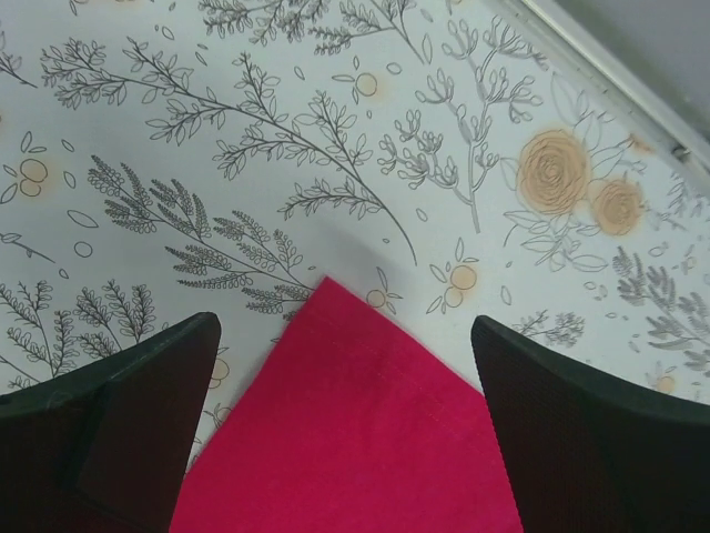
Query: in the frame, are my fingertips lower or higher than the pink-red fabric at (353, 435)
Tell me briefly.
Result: The fingertips are higher in the frame.
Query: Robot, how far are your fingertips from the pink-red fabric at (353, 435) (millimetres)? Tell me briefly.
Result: The pink-red fabric at (353, 435) is 73 millimeters away.
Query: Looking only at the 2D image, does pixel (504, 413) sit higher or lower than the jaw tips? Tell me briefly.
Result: Pixel (504, 413) is lower in the 2D image.
